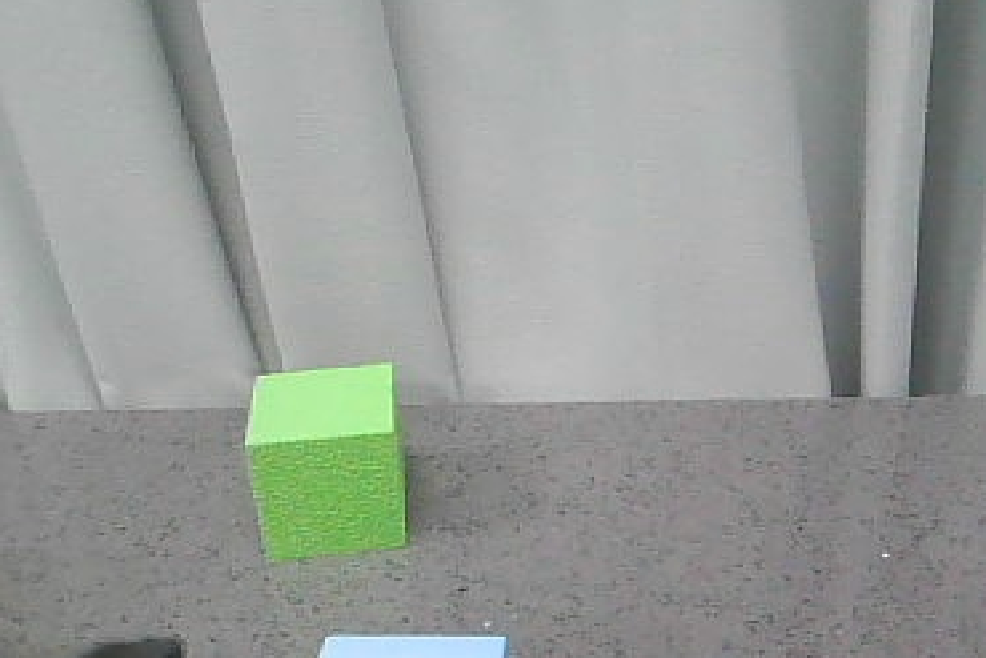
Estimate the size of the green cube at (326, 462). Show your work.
True size: about 8.0 cm
Edges: (317, 372), (335, 552)
Apparent size = sqrt((335 - 317)^2 + (552 - 372)^2) = 181 px
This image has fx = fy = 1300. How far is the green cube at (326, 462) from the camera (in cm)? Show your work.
Distance = focal length * true size / apparent size = 1300 * 8.0 / 181 = 57.5 cm
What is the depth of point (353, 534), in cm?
57.0
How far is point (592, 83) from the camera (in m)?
0.619
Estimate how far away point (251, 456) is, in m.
0.540
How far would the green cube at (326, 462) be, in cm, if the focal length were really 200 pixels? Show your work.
Distance = focal length * true size / apparent size = 200 * 8.0 / 181 = 8.8 cm
